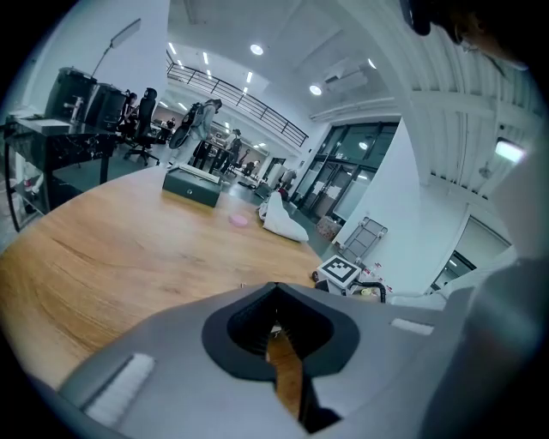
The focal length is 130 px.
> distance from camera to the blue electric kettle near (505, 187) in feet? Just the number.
Can't see any blue electric kettle
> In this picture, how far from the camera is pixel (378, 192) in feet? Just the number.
9.9
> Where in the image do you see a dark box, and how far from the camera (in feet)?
(193, 185), 1.6 feet
